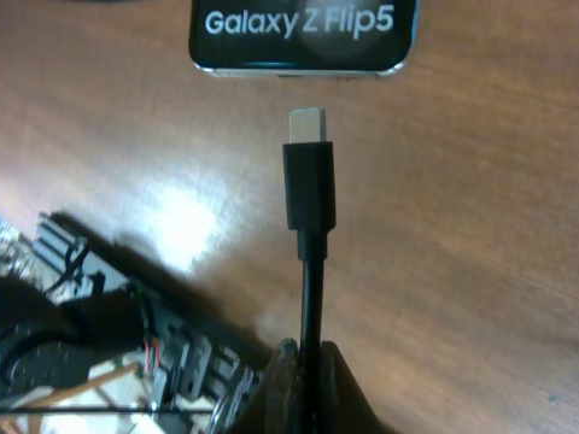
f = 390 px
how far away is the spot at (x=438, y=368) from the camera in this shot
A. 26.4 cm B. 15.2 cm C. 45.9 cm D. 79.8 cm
A. 26.4 cm
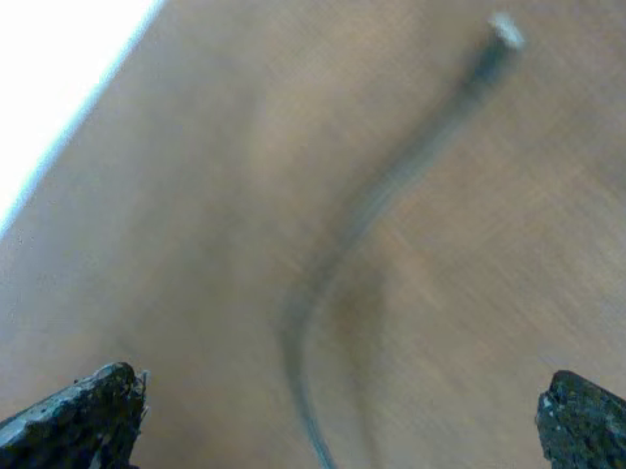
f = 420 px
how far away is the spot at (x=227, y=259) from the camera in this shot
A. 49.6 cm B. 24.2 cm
B. 24.2 cm
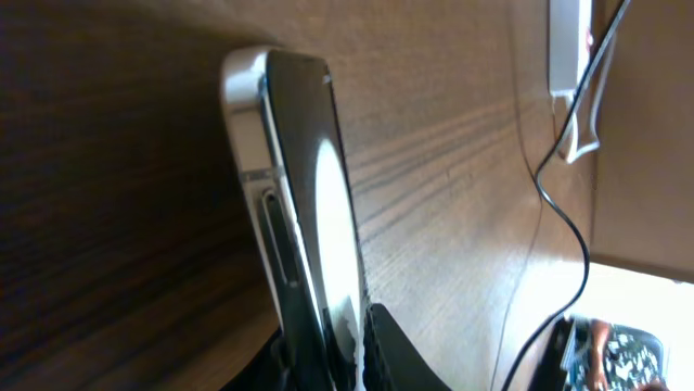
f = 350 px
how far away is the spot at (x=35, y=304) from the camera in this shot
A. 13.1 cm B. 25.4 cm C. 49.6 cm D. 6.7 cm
D. 6.7 cm
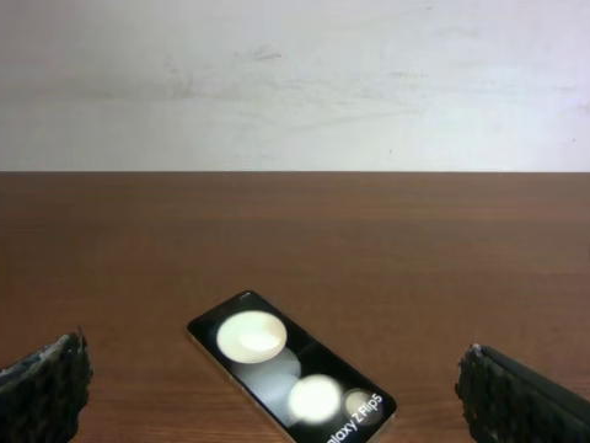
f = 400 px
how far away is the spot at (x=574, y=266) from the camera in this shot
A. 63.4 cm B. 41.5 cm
B. 41.5 cm
